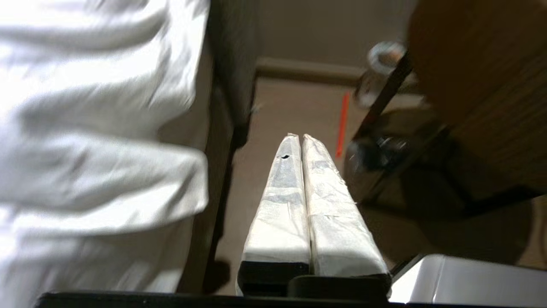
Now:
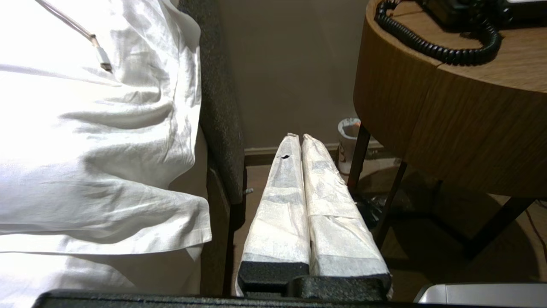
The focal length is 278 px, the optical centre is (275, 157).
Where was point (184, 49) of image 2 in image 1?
out of view
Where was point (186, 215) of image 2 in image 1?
[176, 182]
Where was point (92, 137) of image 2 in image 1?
[34, 71]
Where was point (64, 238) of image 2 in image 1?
[9, 212]
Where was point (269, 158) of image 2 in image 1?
[282, 75]
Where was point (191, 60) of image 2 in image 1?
out of view
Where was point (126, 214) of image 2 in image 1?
[94, 184]
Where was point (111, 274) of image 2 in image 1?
[82, 249]
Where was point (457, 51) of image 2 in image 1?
out of view
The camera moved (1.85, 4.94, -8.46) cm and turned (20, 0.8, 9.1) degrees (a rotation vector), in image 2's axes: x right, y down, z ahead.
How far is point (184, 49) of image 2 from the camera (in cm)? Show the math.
Match in image 1: out of view, so can't triangulate
Depth by eye ~ 39.1 cm
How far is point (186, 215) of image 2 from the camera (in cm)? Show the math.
Match in image 1: (176, 182)
Lens distortion: small
Without the rotation = (176, 182) rotated by (-20, -0.8, -9.1) degrees = (174, 306)
Shift in y = 306 - 215 = 91 px
Pixels from centre = 306 - 157 = 149 px
Depth = (focal length * move down - pixels from centre * move ahead) / shift = (278 * 4.94 - 149 * (-8.46)) / 91 = (1373.32 - (-1260.54)) / 91 = 2633.86 / 91 = 28.9 cm
